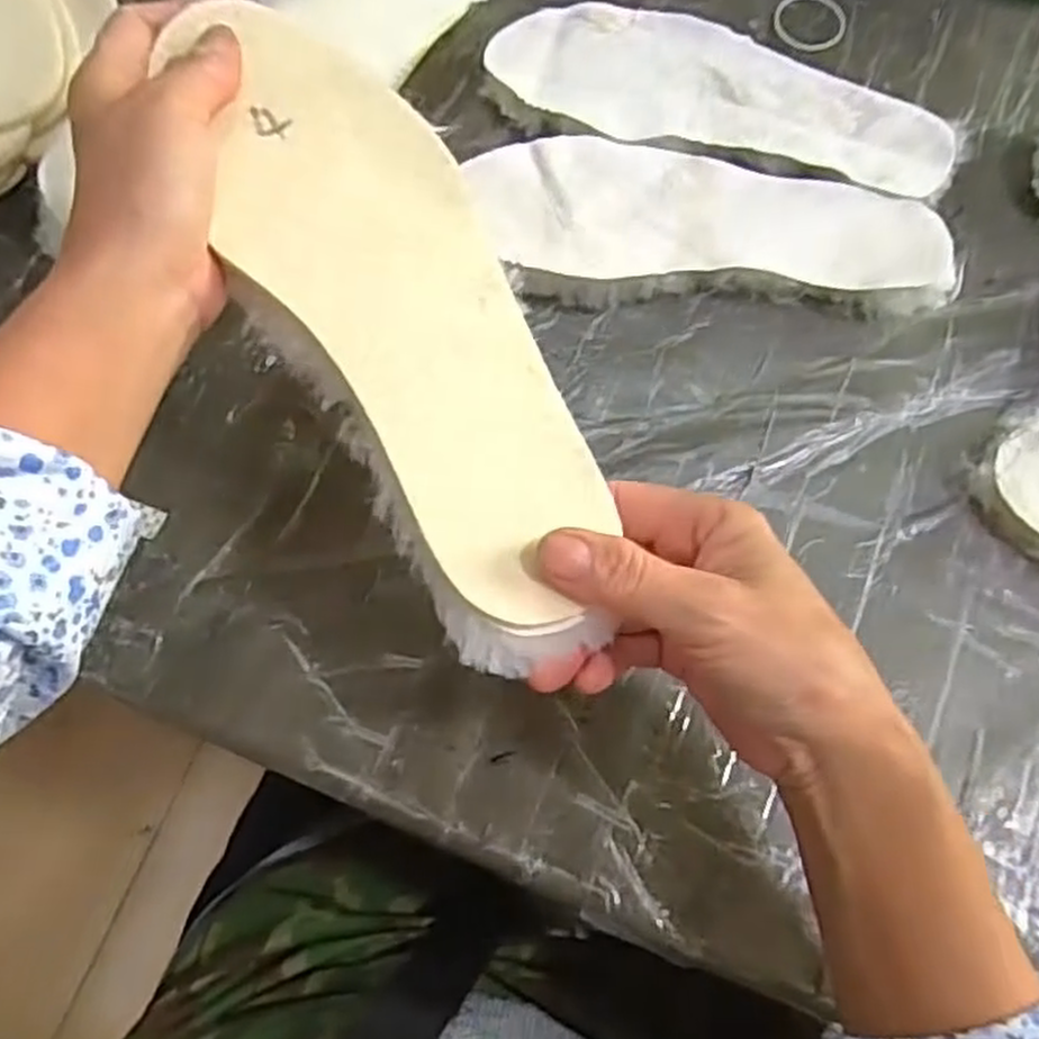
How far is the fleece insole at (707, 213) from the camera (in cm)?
44.6
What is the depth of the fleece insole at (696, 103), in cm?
48.0
